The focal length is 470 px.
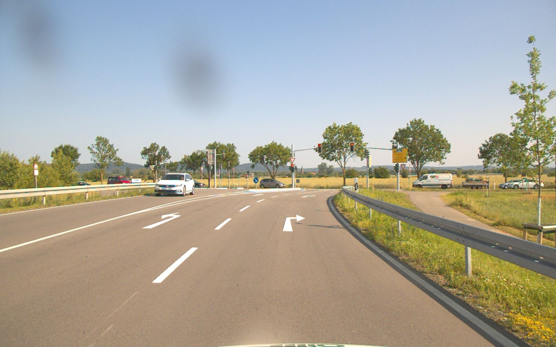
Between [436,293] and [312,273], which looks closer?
[436,293]

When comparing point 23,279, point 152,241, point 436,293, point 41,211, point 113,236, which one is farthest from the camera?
point 41,211

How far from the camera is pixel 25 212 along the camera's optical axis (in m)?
17.0

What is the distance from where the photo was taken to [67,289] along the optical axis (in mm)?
5966

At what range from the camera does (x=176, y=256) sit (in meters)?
8.37

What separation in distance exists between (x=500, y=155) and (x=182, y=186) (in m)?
21.9

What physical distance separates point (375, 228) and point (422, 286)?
5679mm

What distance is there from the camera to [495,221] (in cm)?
3029

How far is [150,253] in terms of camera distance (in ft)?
28.2

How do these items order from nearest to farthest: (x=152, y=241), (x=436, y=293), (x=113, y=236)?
(x=436, y=293), (x=152, y=241), (x=113, y=236)

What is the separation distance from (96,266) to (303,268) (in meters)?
3.28

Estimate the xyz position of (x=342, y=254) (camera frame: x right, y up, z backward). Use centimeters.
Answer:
(113, -150, -879)

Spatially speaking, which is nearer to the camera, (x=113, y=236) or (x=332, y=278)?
(x=332, y=278)

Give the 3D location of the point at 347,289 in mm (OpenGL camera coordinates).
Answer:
(859, -1494, -6161)

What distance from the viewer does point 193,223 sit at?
1364cm

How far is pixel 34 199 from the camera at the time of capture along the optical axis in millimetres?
20669

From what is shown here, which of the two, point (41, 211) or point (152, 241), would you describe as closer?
point (152, 241)

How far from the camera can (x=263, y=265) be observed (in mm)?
7674

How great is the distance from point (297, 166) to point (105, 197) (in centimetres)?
4226

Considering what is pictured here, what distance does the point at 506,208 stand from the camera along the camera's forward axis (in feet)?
116

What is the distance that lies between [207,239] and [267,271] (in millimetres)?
3637

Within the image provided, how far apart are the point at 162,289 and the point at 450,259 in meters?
4.85

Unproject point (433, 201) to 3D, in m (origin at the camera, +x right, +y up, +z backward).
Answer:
(14.44, -2.86, -44.85)
